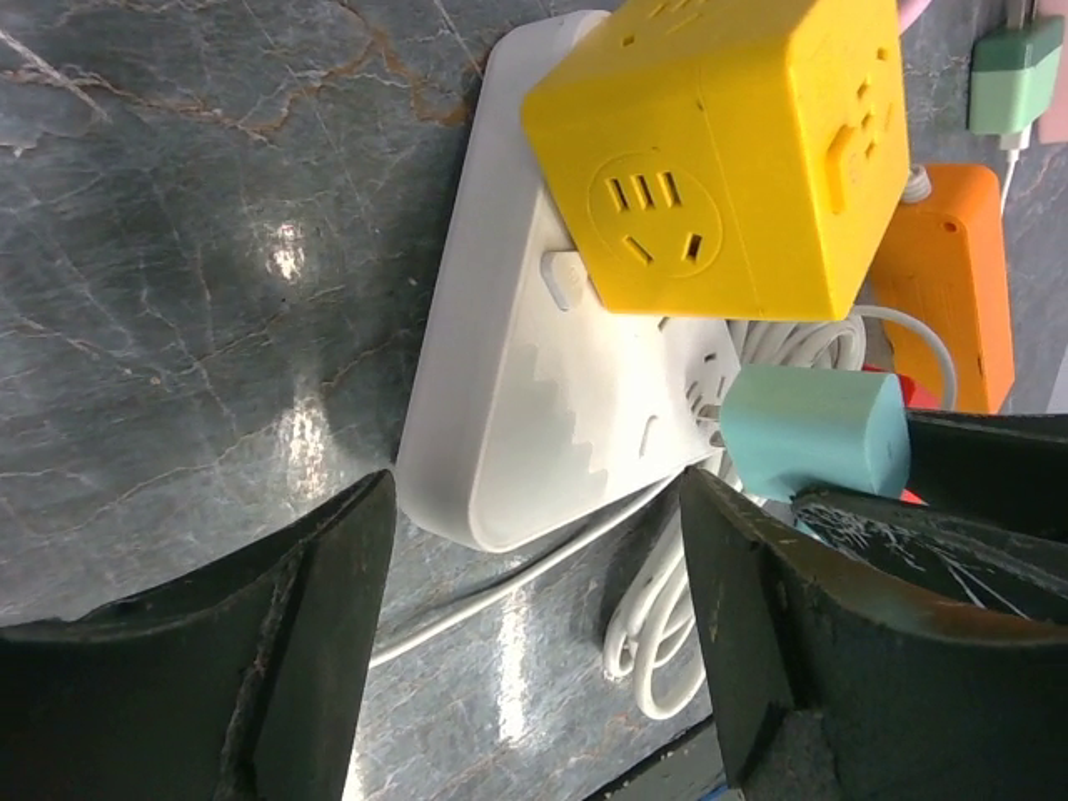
**Can I get the width of the teal plug seen at 798,426? In inches, please.**
Somewhere near 1.2 inches.

**Determine the length of the teal plug seen at 798,426. In inches, please.**
Somewhere around 2.0 inches.

**Roughly how far is the teal plug seen at 798,426 from the orange block seen at 940,259 in the actual scene? In inches, please.**
They're about 6.7 inches apart.

**What's farther from the viewpoint: the white power strip or the orange block seen at 940,259?**
The more distant is the orange block.

**How far is the teal plug seen at 798,426 from where the picture was taken? In inches, please.**
6.8 inches from the camera.

